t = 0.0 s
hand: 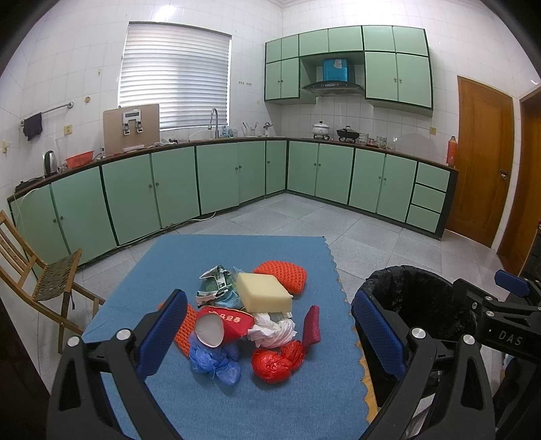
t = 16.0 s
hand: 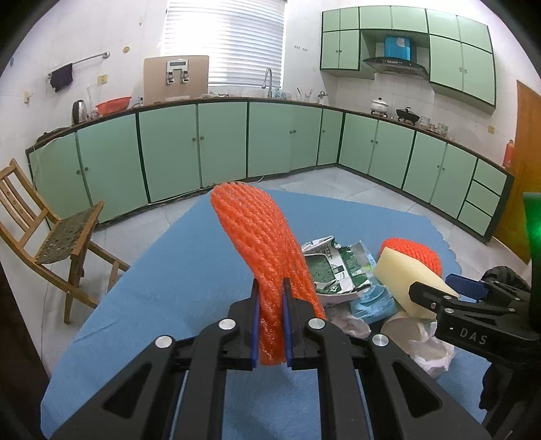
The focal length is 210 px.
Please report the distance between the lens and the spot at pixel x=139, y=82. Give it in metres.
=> About 1.15 m
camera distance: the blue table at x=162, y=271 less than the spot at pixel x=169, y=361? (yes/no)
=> No
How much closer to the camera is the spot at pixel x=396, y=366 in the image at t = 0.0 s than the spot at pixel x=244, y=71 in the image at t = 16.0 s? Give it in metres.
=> 1.63 m
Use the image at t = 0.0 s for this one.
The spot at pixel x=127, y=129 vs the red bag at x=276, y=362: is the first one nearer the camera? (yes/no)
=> No
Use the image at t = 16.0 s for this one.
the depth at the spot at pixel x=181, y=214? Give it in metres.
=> About 1.35 m
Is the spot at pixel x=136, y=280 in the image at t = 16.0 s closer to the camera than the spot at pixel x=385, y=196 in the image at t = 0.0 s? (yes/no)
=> Yes
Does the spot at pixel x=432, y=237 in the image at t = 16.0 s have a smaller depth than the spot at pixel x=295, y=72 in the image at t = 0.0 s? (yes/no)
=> Yes
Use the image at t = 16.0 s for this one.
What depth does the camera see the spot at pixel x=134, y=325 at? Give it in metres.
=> About 0.18 m
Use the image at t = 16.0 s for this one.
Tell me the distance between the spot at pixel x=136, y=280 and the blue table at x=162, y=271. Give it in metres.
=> About 0.04 m
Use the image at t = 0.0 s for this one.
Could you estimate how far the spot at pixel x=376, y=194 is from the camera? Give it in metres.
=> About 2.04 m
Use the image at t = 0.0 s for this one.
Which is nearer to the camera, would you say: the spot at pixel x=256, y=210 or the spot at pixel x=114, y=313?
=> The spot at pixel x=114, y=313
